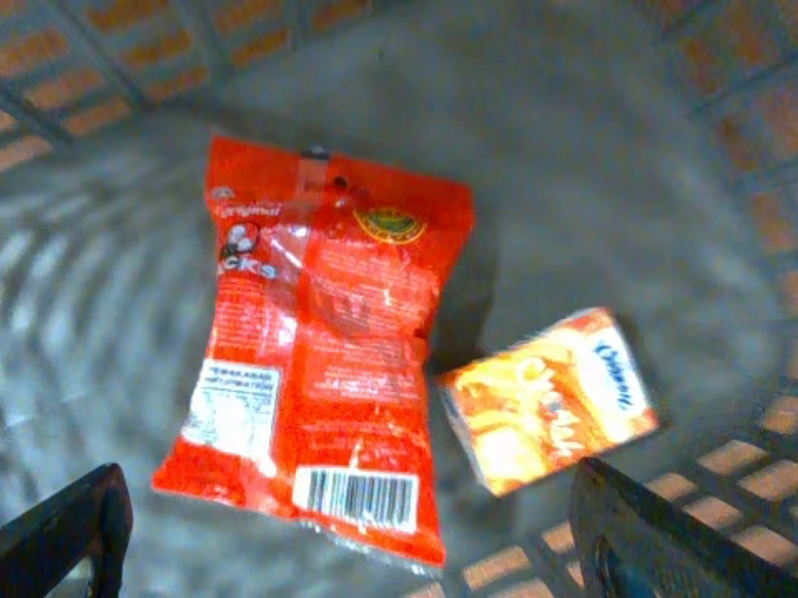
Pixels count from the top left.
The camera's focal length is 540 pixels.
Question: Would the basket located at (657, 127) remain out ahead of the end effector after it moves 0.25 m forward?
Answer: no

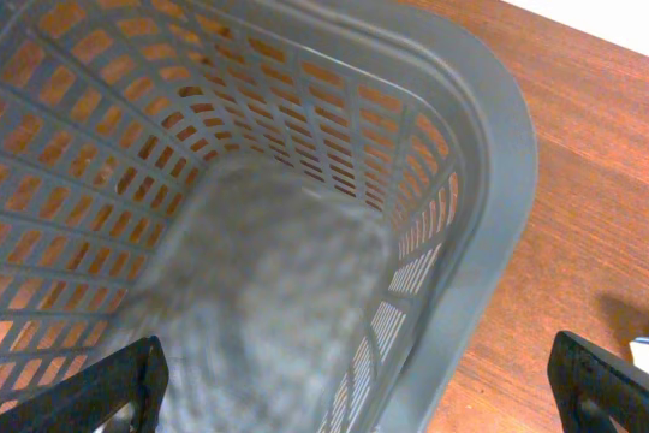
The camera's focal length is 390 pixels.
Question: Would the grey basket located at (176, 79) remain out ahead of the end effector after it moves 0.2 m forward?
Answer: yes

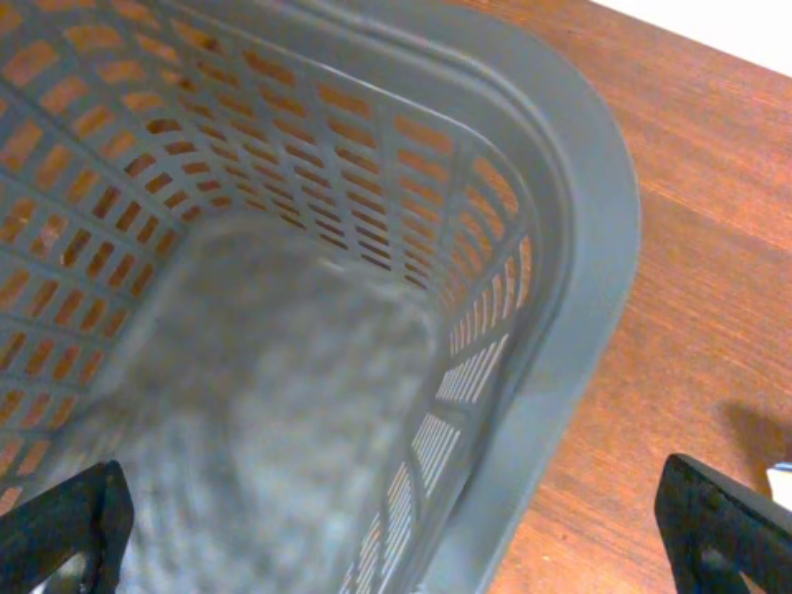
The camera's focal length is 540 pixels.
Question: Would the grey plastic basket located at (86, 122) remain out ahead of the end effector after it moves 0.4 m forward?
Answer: no

